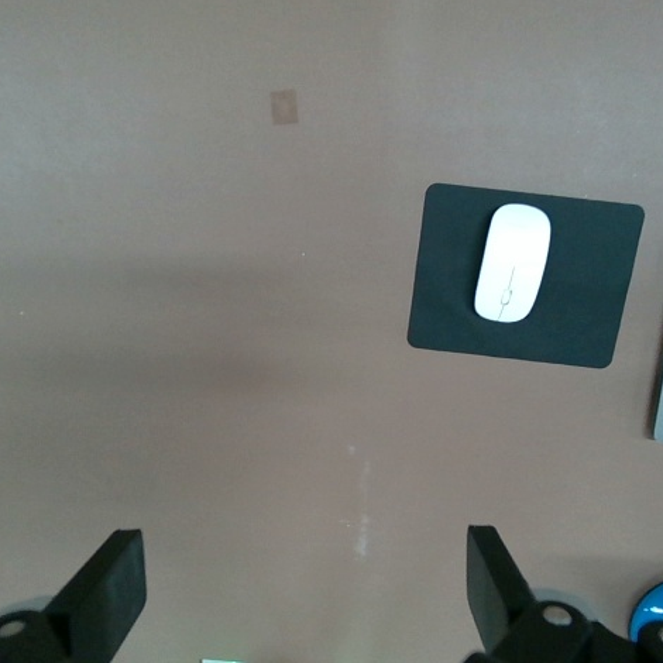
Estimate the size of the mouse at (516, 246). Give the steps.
Physical size ≈ 11.2 cm
Endpoints: (501, 322), (525, 205)
Size in the image = √((525 - 501)² + (322 - 205)²) = 119 px
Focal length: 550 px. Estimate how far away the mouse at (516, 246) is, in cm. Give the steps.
Distance from the camera = focal length · physical size / size in the image = 550 · 11.2 / 119 = 51.8 cm
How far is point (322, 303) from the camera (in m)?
0.551
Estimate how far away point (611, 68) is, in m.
0.484
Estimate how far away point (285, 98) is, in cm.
50.6
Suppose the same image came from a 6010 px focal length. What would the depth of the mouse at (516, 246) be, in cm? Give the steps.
Distance from the camera = focal length · physical size / size in the image = 6010 · 11.2 / 119 = 565.6 cm
